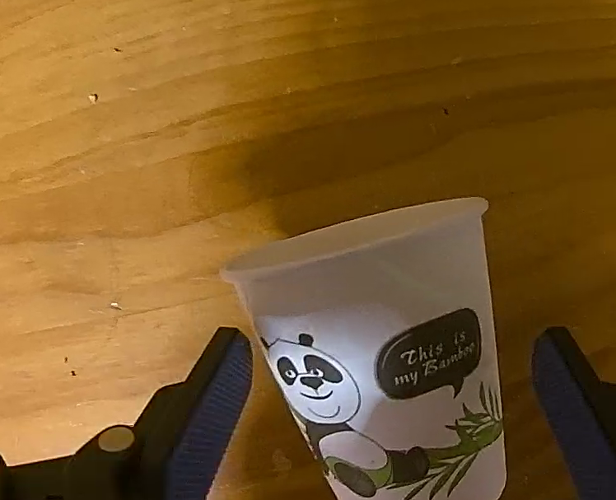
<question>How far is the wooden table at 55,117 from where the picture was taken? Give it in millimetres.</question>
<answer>170 millimetres</answer>
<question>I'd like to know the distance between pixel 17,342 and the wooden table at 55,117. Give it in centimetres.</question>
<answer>8.5 centimetres</answer>
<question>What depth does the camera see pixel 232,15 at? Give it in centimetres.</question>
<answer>17.3 centimetres</answer>
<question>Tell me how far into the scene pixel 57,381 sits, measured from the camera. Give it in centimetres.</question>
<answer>16.8 centimetres</answer>
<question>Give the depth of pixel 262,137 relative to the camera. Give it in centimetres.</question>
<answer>17.2 centimetres</answer>
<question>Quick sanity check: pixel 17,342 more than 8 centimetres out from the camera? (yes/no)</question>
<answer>yes</answer>
